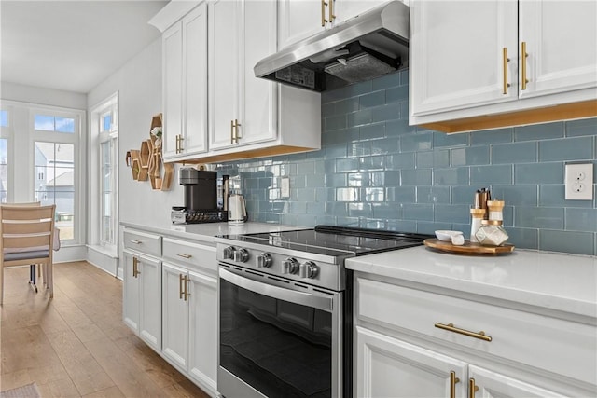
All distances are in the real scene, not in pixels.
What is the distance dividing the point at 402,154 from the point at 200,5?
177 centimetres

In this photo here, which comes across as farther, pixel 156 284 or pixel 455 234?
pixel 156 284

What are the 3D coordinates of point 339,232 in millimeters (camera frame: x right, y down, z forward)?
(219, 182, 2090)

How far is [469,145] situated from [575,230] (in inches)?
19.5

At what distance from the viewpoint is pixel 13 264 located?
4.09m

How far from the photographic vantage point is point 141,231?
272 cm

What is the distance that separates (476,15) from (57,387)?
283cm

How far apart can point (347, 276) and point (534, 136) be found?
0.87 meters

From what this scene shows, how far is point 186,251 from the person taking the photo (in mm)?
2211

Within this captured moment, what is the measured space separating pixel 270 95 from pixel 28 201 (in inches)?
223

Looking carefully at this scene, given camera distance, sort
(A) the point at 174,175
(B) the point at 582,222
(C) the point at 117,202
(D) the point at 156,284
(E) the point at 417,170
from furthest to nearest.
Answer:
(C) the point at 117,202 → (A) the point at 174,175 → (D) the point at 156,284 → (E) the point at 417,170 → (B) the point at 582,222

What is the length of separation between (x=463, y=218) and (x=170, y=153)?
224 centimetres

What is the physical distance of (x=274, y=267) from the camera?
1.58 metres

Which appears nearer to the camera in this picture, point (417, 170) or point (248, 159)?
point (417, 170)

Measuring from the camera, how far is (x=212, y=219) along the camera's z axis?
286 cm

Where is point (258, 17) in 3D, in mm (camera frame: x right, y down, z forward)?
(-218, -1000, 2125)

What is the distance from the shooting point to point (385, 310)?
1220mm

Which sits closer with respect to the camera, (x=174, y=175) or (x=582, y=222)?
(x=582, y=222)

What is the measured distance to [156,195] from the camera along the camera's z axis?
4.33m

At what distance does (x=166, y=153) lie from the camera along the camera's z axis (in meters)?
3.08

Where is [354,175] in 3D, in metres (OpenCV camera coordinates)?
(0.30, -0.13, 2.08)

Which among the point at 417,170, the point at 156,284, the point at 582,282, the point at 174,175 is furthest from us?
the point at 174,175

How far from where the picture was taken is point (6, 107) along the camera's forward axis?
584 centimetres
